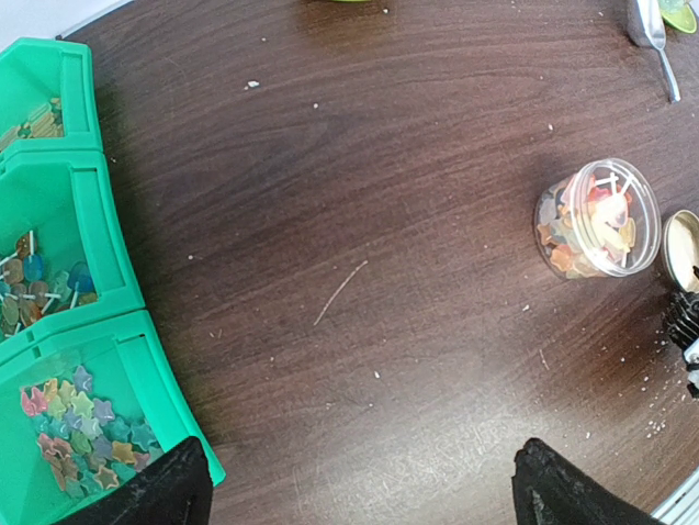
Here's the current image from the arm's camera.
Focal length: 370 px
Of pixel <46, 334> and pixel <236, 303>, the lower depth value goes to pixel <46, 334>.
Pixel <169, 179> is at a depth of 25 cm.
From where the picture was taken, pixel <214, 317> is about 24 cm away.
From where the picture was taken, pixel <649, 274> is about 27 cm away.
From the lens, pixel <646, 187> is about 21 cm away.
